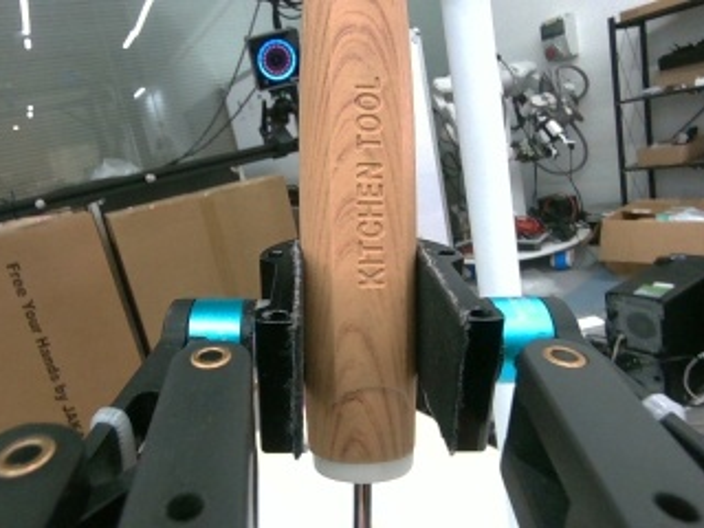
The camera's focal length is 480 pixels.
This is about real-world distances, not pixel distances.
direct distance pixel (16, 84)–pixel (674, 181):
3.4 meters
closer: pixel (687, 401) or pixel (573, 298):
pixel (687, 401)
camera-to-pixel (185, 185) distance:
2.0 meters
